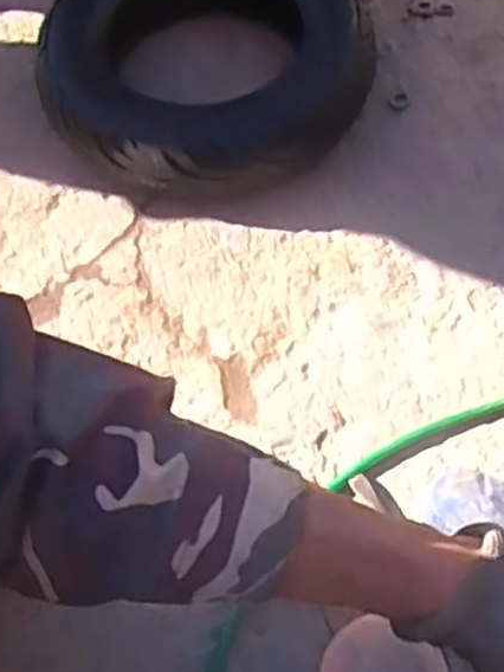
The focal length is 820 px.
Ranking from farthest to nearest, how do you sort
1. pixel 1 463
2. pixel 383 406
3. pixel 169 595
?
pixel 383 406
pixel 169 595
pixel 1 463

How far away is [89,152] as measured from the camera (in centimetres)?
74.8

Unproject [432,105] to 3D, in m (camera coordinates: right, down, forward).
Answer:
(0.185, -0.236, 0.821)

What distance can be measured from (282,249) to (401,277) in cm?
11.4

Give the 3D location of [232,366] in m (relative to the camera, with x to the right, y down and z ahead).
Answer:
(-0.016, 0.025, 0.713)

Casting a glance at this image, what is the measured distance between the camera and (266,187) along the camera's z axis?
0.764 meters

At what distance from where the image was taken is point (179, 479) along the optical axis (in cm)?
36.8

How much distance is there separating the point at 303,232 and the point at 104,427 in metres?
0.433

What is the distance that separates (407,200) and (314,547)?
478 millimetres

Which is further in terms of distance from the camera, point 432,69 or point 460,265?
point 432,69

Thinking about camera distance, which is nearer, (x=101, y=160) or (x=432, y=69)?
(x=101, y=160)

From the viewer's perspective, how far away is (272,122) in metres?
0.756

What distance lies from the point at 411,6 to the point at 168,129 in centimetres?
33.9

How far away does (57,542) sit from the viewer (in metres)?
0.359

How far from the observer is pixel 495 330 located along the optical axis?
708 millimetres

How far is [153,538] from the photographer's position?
36.6 cm

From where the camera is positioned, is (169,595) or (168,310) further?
(168,310)

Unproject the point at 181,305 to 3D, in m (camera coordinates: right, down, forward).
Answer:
(-0.063, -0.028, 0.737)

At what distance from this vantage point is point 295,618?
59.9 cm

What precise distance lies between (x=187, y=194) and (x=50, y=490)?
1.487ft

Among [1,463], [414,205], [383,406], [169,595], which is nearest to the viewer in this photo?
[1,463]

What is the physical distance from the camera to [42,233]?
77.7 centimetres

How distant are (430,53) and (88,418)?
64.6cm
